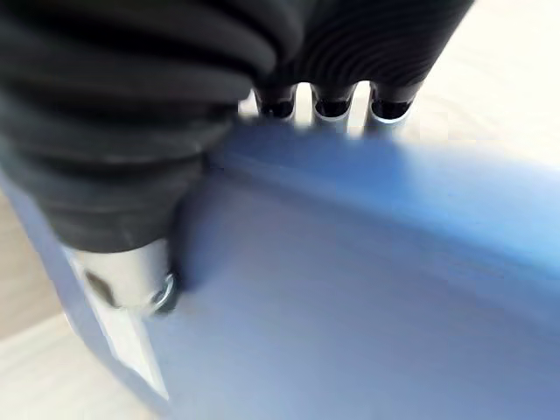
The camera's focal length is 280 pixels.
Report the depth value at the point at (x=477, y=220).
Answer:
2.7 inches.
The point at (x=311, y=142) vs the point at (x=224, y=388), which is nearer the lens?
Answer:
The point at (x=311, y=142).
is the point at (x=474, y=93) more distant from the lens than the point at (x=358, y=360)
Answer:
Yep.
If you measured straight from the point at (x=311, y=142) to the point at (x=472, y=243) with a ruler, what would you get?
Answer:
1.9 inches.
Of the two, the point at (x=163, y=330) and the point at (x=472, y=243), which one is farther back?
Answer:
The point at (x=163, y=330).
